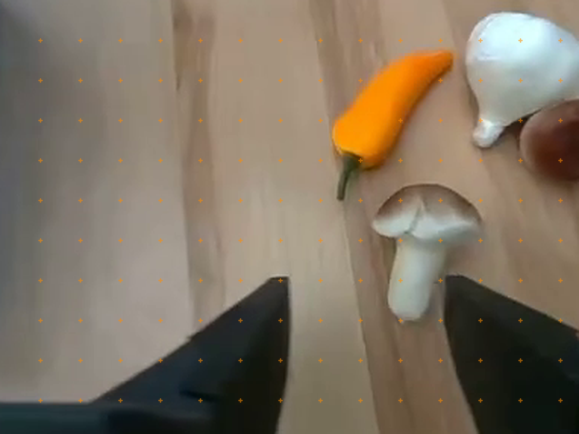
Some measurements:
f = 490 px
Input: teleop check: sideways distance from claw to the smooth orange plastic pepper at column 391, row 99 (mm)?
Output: 11 mm right
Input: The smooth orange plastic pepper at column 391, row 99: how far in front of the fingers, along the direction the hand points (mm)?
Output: ~54 mm
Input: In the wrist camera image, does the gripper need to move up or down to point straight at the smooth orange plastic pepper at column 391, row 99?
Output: up
